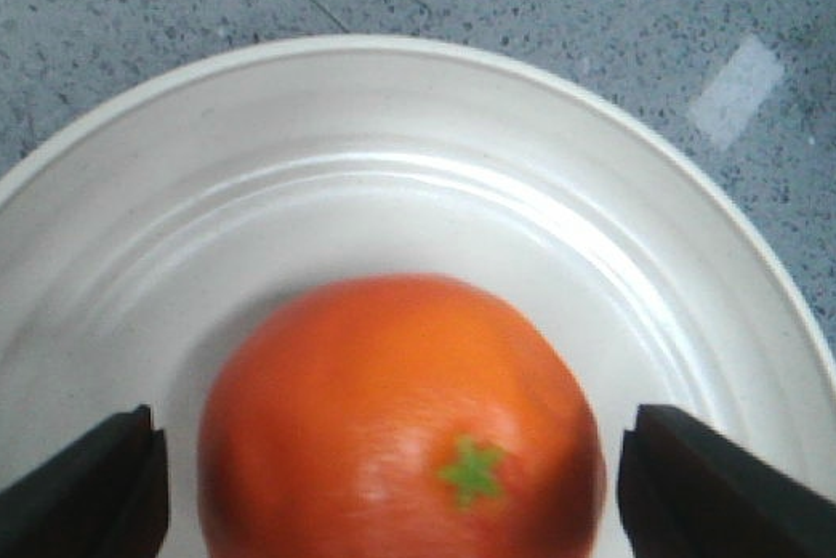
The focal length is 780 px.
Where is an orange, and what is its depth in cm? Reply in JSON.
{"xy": [397, 478], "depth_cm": 11.1}
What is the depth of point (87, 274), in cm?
16.0
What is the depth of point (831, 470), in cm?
17.7
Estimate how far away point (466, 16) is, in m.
0.206
